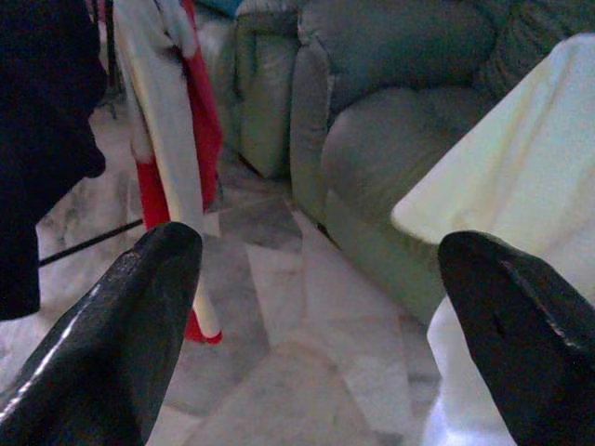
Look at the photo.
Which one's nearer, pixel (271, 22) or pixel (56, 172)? Pixel (56, 172).
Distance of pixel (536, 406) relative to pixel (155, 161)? 40.5 cm.
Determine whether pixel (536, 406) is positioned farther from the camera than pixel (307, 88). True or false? False.
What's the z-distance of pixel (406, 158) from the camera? 65.4 cm.
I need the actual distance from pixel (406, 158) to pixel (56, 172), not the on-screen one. 51.9 cm.
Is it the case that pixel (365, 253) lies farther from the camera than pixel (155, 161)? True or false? True.
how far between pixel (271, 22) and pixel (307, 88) 18.4 cm.
